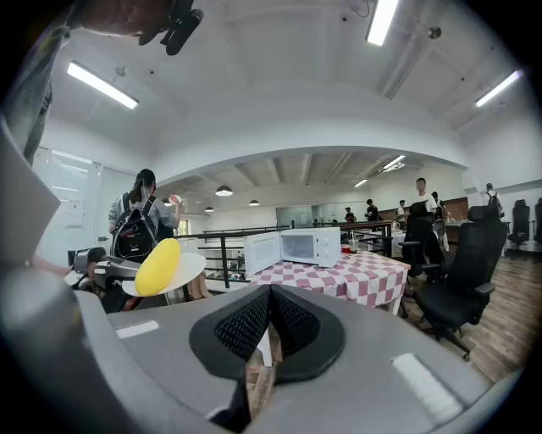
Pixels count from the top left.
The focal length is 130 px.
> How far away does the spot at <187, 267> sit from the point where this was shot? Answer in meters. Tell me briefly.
Estimated at 0.20 metres.
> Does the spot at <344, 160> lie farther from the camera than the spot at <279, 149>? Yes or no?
Yes.
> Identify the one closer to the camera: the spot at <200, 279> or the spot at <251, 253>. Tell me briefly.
The spot at <251, 253>, I think.
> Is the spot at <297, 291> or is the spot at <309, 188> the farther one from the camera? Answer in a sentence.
The spot at <309, 188> sits farther back.
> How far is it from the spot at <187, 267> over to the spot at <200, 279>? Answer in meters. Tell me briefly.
Best guess: 1.92 metres.
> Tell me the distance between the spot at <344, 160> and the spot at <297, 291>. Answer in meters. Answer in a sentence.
I'd say 5.22 metres.
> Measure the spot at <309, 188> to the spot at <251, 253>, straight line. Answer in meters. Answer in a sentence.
The distance is about 5.60 metres.
